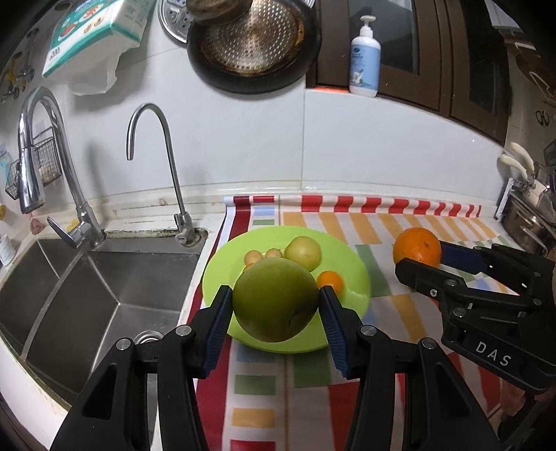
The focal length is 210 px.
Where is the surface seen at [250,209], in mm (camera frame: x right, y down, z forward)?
(-52, -56, 441)

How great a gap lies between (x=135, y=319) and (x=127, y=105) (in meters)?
0.411

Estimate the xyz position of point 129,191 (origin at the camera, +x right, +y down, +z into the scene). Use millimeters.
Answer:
(-354, -108, 423)

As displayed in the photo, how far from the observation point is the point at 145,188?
42.4cm

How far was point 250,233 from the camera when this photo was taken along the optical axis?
1.141 ft

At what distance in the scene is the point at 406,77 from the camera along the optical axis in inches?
12.78

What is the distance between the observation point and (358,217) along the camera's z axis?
425mm

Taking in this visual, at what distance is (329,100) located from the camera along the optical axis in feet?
1.067

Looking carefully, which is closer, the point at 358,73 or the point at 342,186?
the point at 358,73

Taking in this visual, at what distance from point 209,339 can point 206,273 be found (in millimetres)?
214

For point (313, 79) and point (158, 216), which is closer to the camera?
point (313, 79)

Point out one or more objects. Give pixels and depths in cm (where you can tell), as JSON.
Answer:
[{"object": "large green fruit", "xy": [275, 301], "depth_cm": 9.8}, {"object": "pan", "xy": [250, 45]}, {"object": "dish rack", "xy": [528, 222]}, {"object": "lime-green plate", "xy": [351, 267], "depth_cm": 28.9}, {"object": "steel sink", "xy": [87, 288]}, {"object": "orange", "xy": [416, 247], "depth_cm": 12.6}]

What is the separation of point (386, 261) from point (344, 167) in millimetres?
209

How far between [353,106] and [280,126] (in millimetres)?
146

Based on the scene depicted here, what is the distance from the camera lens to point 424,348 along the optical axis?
0.056 meters

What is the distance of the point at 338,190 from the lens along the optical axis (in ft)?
1.431

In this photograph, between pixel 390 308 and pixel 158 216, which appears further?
pixel 158 216

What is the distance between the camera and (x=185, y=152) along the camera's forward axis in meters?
0.381
